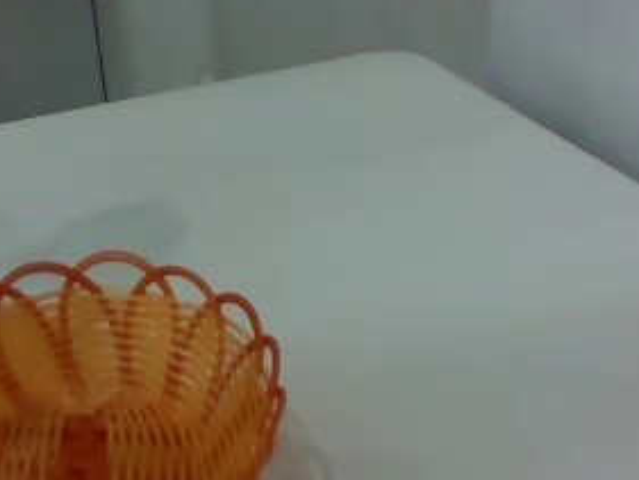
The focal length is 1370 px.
Pick the nearer of the point at 592,337 and the point at 89,192. -> point at 592,337
please estimate depth for the point at 283,117
(in metres) Leave out the unit. -> 0.791
Compare the point at 424,374 with the point at 358,37: which one is closer to the camera? -> point at 424,374
From the point at 164,421, how far is the point at 108,7 in metres? Leave out the unit. -> 1.600
